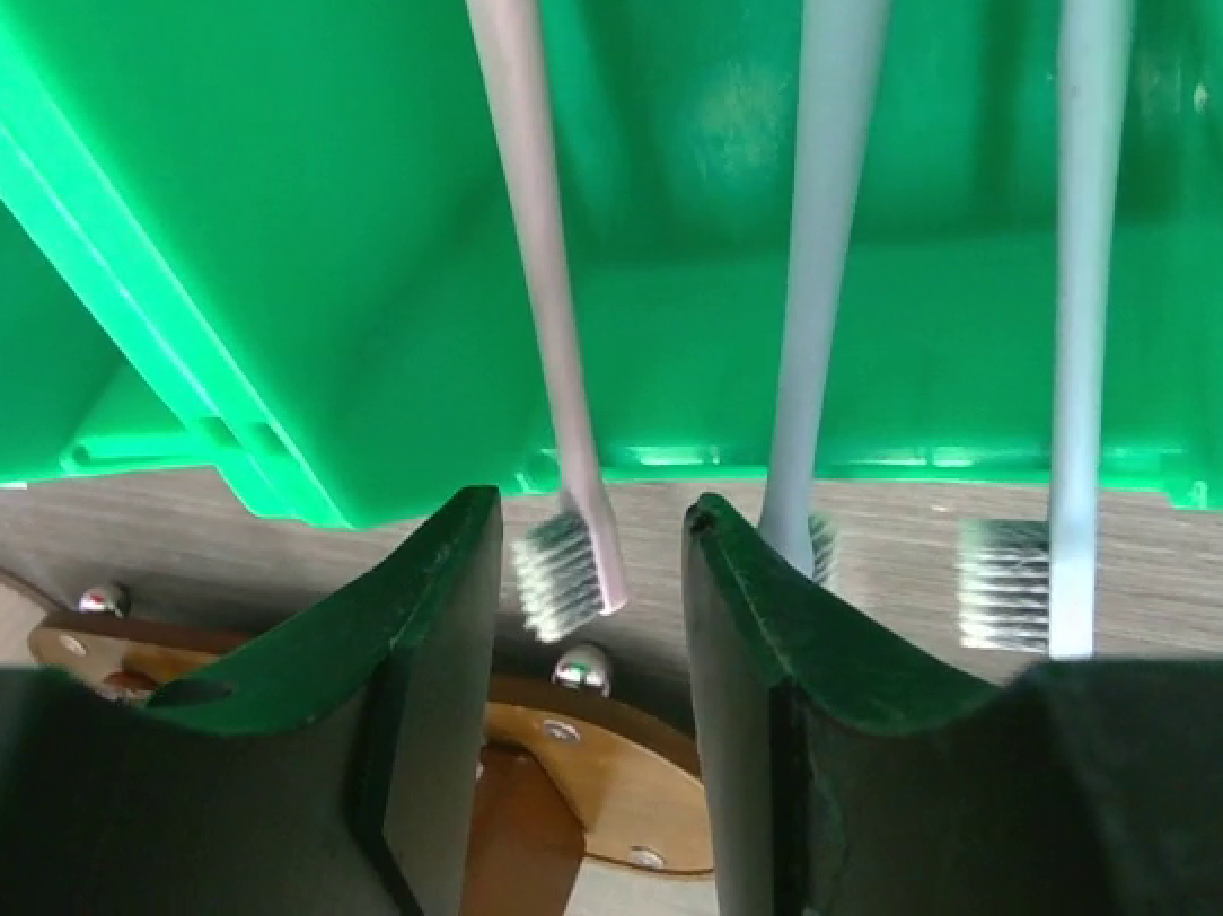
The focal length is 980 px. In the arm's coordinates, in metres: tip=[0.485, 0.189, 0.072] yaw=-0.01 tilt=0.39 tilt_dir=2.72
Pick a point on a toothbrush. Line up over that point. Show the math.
Toothbrush: pixel (565, 556)
Where the gripper would land: (584, 505)
Gap right in the picture ≈ -0.001 m
Gap up in the picture ≈ -0.007 m
Picture right, in the arm's axes = (cos(yaw), sin(yaw)) = (cos(-0.01), sin(-0.01)) = (1.000, -0.010)
Picture up, in the arm's axes = (-sin(yaw), cos(yaw)) = (0.010, 1.000)
Move = gap right × picture right + gap up × picture up = -0.001 × (1.000, -0.010) + (-0.007) × (0.010, 1.000) = (-0.001, -0.007) m
Target = tip + move = (0.485, 0.189) + (-0.001, -0.007) = (0.484, 0.182) m
Length of the move = √((-0.001)² + (-0.007)²) = 0.007 m
Lined up already (within 0.02 m)? 0.007 < 0.02, so yes
